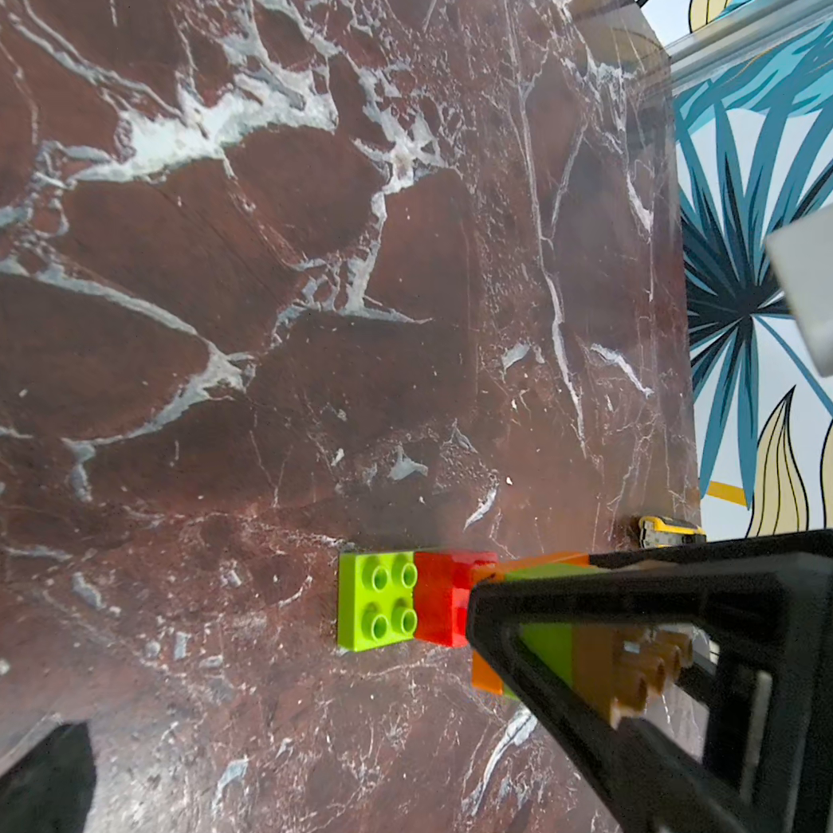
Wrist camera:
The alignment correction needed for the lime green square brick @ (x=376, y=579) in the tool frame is 0.01m to the right and 0.04m down.
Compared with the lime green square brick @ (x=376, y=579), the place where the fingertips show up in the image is lower.
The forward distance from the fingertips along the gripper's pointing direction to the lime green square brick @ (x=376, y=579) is 0.09m.
